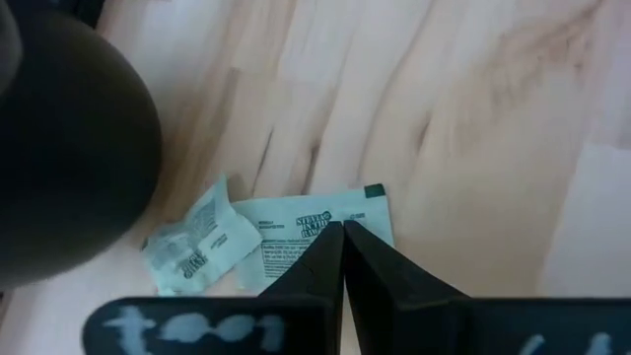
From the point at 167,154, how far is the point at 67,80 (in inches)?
2.07

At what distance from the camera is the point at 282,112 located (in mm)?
134

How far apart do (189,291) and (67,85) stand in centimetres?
9.0

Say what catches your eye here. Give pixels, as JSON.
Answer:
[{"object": "sachet", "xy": [315, 225]}]

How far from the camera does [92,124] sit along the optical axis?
0.115 metres

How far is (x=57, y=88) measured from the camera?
10.2 centimetres

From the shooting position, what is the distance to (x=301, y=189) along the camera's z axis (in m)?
0.129

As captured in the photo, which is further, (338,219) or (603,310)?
(338,219)

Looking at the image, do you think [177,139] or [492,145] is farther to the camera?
[177,139]

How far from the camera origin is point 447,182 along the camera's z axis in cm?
11.3

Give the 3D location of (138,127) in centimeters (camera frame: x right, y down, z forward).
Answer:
(-7.7, -2.3, 13.7)

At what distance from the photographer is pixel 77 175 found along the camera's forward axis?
0.370 feet

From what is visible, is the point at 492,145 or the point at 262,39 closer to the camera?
the point at 492,145

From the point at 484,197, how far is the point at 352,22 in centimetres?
8.1

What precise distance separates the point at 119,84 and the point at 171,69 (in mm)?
27

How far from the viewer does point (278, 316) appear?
35 mm

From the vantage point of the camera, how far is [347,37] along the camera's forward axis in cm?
12.4

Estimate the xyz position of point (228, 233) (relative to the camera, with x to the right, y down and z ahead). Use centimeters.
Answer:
(-3.8, 2.2, 13.5)
